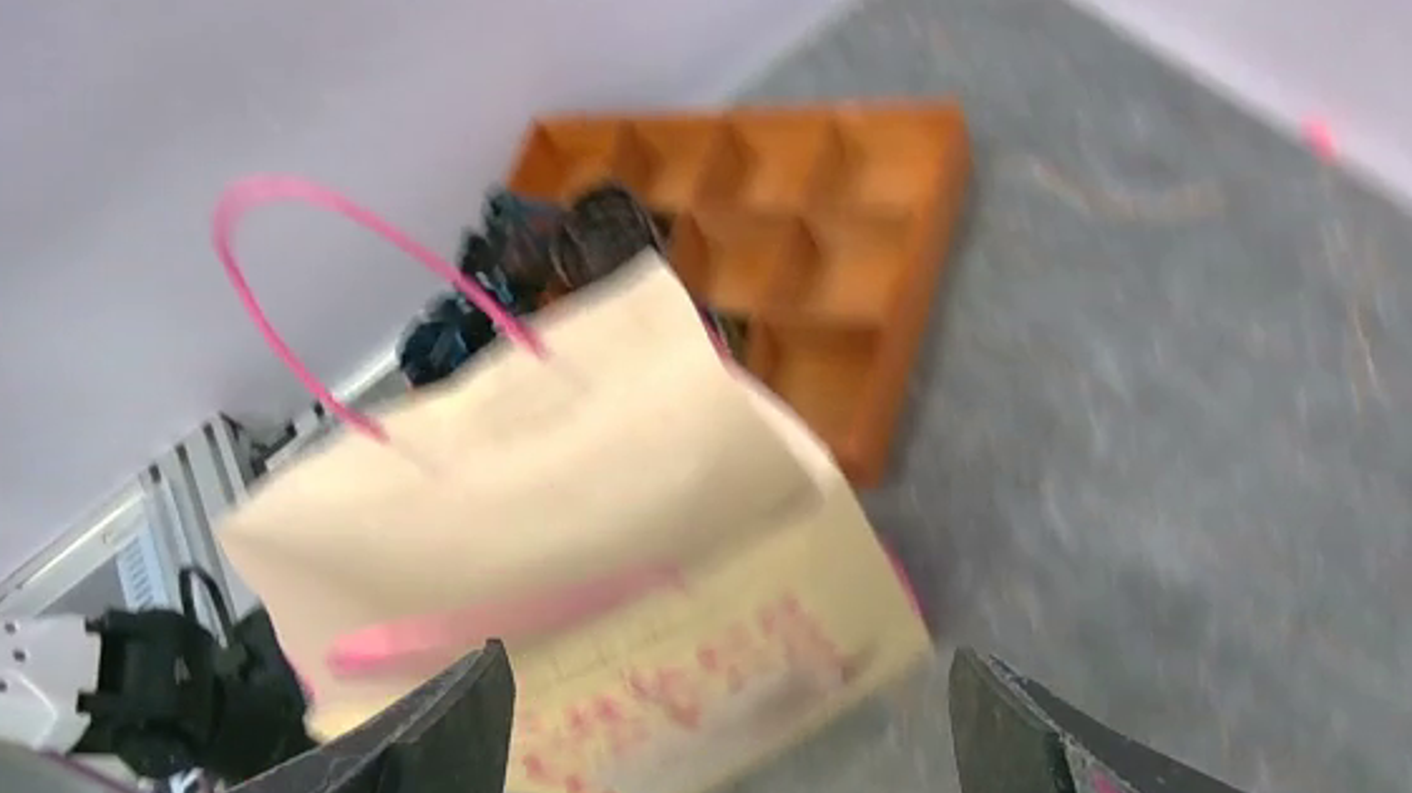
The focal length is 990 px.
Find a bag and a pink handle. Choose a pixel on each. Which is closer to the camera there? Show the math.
Bag: at (600, 502), depth ≈ 34.6 cm
Pink handle: at (252, 192), depth ≈ 72.3 cm
Compare the depths: 34.6 < 72.3
Answer: bag
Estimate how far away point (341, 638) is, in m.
0.365
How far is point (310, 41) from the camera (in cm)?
67.2
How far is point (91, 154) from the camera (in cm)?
65.3
